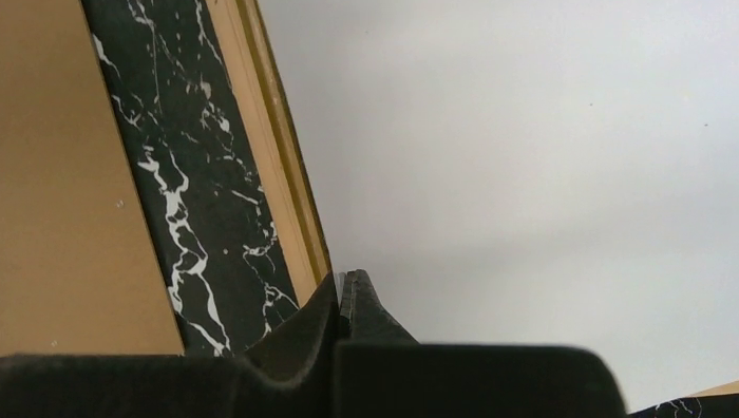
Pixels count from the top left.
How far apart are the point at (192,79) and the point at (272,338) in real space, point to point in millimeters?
Around 216 mm.
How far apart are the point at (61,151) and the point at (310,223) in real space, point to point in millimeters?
Around 163 mm.
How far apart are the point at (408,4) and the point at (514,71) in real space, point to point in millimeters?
Around 65 mm.
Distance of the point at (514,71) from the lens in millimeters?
Around 241 mm.
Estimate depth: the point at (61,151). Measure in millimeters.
Around 283 mm.
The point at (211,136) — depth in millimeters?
Around 272 mm.
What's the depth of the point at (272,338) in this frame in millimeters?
Around 88 mm.
